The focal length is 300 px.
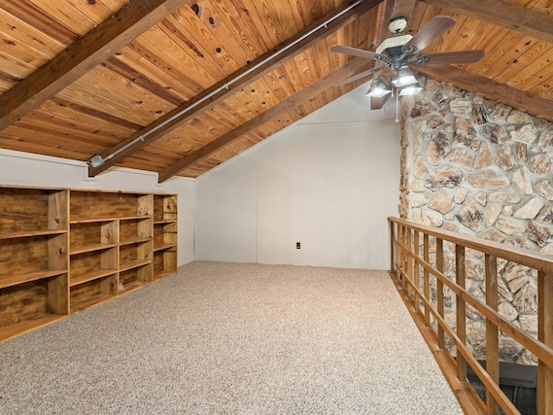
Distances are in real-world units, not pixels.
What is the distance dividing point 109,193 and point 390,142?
12.8 ft

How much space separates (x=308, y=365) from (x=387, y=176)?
3316 mm

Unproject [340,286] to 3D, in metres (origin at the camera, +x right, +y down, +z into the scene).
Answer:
(0.79, 0.97, 3.64)

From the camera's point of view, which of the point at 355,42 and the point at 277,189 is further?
the point at 277,189

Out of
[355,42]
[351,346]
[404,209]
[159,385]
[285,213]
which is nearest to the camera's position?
[159,385]

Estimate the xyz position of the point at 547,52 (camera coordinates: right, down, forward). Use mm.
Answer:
(2128, -1212, 2293)

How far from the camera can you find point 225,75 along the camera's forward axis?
270 cm

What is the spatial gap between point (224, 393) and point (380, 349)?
112 centimetres

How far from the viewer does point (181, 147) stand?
3855mm

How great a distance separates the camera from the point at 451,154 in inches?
137

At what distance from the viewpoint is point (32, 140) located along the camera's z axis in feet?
8.18

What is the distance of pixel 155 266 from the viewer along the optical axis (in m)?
4.36

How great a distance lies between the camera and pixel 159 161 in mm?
4035

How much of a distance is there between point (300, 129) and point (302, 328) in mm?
3252

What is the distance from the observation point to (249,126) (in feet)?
12.5

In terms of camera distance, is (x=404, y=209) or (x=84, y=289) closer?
(x=84, y=289)

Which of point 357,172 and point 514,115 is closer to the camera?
point 514,115

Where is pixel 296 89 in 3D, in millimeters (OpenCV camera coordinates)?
(247, -1415, 3554)

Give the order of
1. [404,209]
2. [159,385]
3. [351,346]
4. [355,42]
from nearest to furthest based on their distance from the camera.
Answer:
[159,385]
[351,346]
[355,42]
[404,209]

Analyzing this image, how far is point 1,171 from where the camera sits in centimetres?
242

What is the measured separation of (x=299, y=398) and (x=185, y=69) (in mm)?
2456

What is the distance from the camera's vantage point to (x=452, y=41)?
267cm

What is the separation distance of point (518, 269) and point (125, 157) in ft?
14.4
